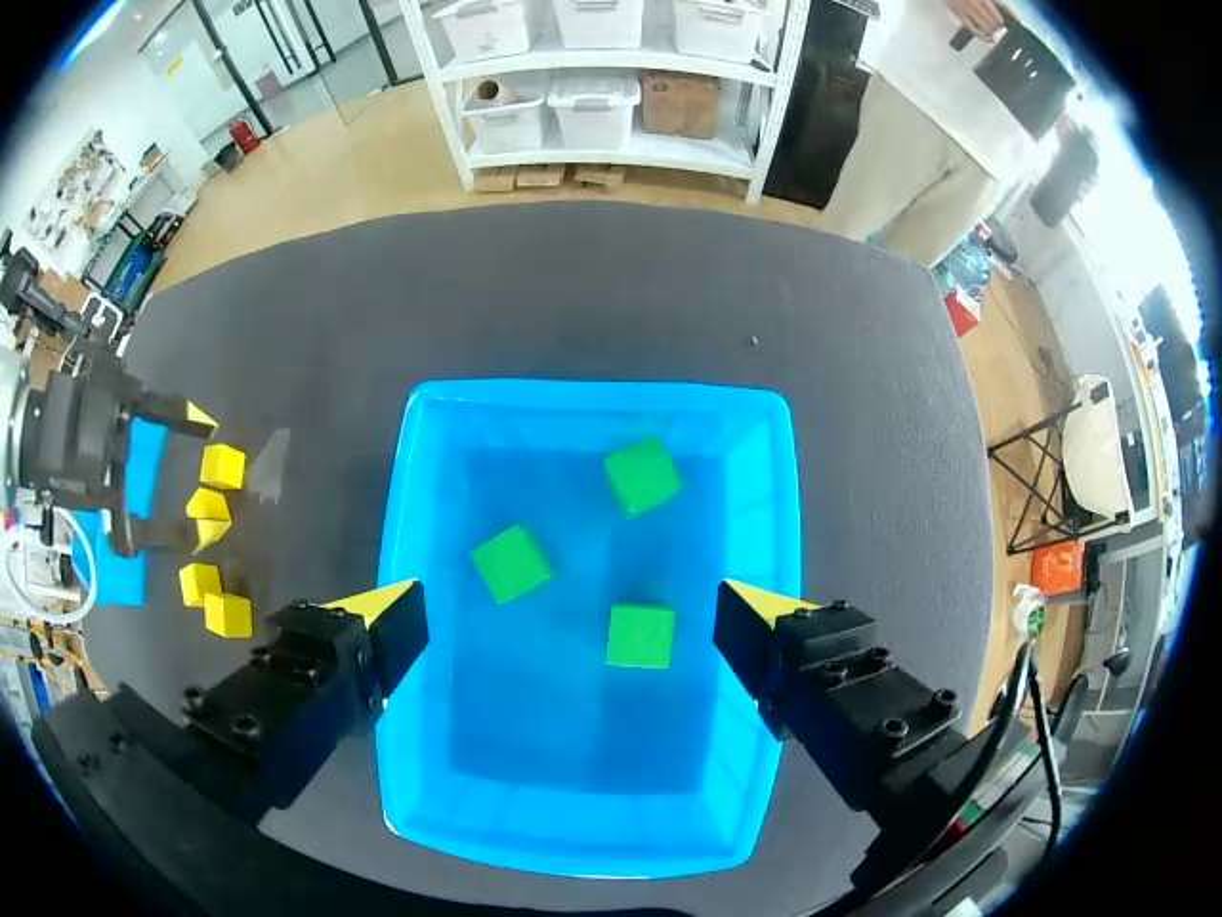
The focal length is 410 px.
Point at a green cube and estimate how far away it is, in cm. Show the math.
Position in the image: (510, 562)
Endpoints: (496, 537), (528, 592)
Apparent size = √((528 − 496)² + (592 − 537)²) = 64 px
Actual size ≈ 3.1 cm
Distance from the camera = focal length × actual size ÷ apparent size = 410 × 3.1 ÷ 64 = 19.9 cm
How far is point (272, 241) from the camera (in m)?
1.427
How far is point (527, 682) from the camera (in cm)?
19.4
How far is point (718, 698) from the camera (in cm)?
18.5
